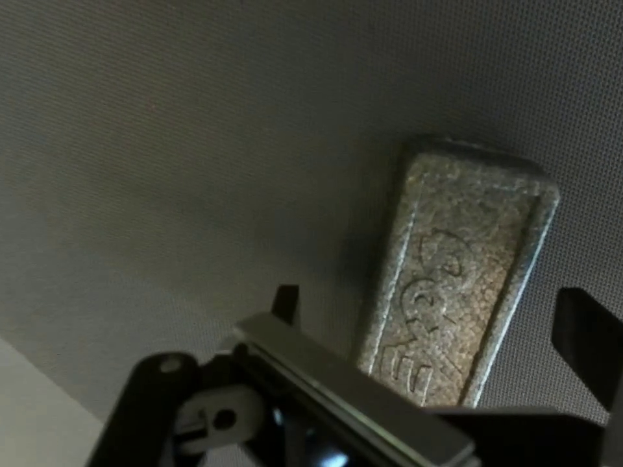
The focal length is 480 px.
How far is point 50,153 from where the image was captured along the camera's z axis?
0.189m

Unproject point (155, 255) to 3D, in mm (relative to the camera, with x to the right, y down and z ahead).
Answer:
(-66, 9, 205)

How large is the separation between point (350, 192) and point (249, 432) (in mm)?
98

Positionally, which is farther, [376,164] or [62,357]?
[62,357]

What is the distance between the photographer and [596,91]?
0.505 ft

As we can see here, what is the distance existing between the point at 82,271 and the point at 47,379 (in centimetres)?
8.3

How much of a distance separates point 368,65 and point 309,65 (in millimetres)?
20

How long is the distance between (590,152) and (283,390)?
13.8 cm

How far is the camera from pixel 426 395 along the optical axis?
7.07 inches

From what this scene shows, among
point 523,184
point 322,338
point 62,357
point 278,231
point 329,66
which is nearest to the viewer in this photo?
point 523,184

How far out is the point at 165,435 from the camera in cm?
8.3

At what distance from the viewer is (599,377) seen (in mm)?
131

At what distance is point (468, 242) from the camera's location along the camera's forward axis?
152 millimetres

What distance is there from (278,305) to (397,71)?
3.47 inches

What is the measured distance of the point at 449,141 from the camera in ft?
0.523

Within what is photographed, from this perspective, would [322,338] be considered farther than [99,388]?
No

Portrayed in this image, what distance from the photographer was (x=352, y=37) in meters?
0.157

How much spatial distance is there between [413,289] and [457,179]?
0.041 meters

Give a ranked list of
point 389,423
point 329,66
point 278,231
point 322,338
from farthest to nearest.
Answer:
1. point 322,338
2. point 278,231
3. point 329,66
4. point 389,423

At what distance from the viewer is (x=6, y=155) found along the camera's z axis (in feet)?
0.628

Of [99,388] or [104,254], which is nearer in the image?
[104,254]

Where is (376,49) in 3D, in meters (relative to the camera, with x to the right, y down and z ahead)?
(0.022, -0.061, 0.158)

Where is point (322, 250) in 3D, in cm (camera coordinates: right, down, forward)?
(0.5, 0.7, 19.5)
